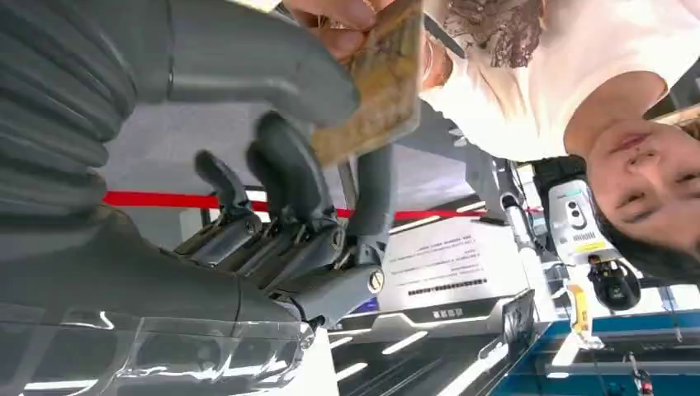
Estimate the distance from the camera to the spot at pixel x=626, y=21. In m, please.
0.556 m
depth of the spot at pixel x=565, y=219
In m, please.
1.686 m
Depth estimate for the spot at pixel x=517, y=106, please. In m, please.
0.658 m
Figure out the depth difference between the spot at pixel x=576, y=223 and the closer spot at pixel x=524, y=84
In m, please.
1.006 m
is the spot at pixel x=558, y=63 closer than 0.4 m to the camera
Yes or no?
no
